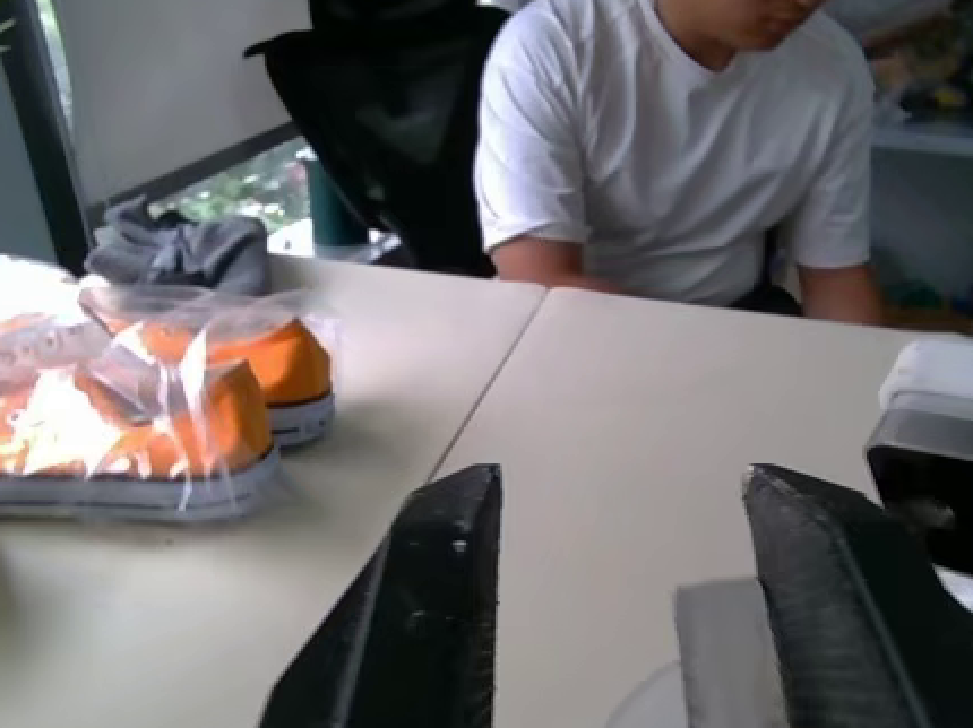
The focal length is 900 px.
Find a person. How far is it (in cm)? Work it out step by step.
Position in the image: (684, 114)
Edge pixels: (483, 89), (872, 104)
Span in pixels = sqrt((872 - 483)^2 + (104 - 89)^2) = 389 px
Real span: about 44.8 cm
Distance from the camera = focal length * real span / span in pixels = 900 * 44.8 / 389 = 103.7 cm
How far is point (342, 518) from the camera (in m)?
0.478
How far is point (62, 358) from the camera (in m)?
0.484
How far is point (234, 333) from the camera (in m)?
0.489
